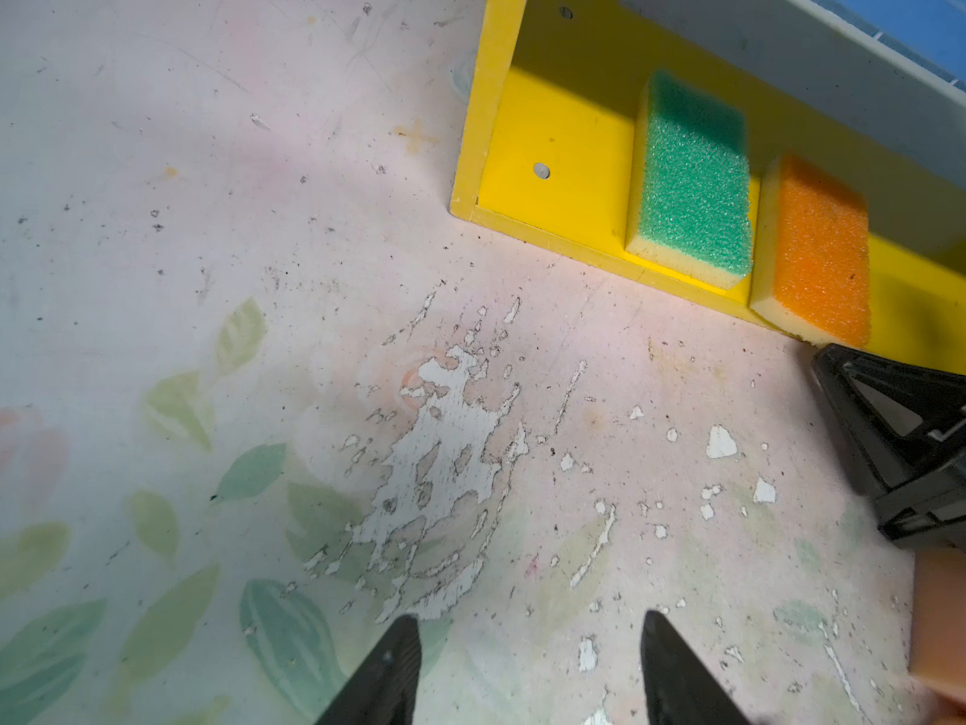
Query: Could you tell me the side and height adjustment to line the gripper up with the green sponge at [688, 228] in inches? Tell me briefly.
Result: Go 3.6 in to the right and 2.6 in up.
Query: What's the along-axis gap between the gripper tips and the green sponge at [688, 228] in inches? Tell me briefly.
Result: About 6.8 in.
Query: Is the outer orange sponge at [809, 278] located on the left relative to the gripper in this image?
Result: No
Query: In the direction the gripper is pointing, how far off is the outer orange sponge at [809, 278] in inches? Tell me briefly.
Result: It's 7.0 in.
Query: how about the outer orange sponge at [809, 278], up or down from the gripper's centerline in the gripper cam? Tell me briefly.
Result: Go up.
